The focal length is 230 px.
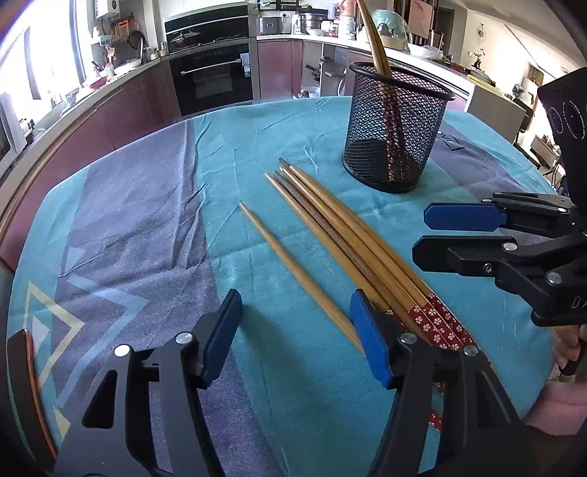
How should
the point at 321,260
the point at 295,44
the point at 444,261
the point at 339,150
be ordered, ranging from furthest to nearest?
1. the point at 295,44
2. the point at 339,150
3. the point at 321,260
4. the point at 444,261

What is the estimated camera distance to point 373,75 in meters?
0.12

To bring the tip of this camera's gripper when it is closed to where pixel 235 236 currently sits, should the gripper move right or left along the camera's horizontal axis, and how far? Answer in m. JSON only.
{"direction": "left", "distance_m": 0.041}

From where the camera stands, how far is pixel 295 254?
0.14 m

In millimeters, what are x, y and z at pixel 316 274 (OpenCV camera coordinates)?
(13, 23, 136)

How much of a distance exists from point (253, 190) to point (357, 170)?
92mm

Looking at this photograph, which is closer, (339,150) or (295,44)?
(339,150)

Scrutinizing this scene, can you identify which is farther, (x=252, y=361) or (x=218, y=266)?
(x=218, y=266)

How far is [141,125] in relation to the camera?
3.412ft

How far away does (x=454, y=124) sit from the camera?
0.31 metres

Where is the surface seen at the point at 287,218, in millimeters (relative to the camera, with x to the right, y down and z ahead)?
(-6, -14, 163)

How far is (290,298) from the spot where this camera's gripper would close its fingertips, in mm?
5

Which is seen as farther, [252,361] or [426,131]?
[426,131]

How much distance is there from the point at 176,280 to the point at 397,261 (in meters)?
0.14

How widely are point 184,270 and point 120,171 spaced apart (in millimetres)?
186

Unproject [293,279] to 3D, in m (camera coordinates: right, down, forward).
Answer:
(-0.001, 0.025, 0.134)

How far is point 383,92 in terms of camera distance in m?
0.12

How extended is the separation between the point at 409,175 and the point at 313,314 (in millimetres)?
142

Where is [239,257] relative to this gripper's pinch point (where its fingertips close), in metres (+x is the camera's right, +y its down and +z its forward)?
(-0.036, -0.022, 0.012)

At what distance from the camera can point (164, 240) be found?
0.490ft

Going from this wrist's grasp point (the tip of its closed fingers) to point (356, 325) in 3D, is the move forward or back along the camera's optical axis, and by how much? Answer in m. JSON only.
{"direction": "back", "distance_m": 0.026}

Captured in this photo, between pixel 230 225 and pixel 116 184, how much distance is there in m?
0.17

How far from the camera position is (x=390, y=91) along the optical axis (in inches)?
4.72

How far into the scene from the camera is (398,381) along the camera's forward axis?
5.6 centimetres

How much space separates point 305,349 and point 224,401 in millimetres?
52

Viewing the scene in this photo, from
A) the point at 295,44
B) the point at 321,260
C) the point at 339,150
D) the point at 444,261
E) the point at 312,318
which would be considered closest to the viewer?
the point at 444,261

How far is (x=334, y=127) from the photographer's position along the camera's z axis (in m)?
0.25
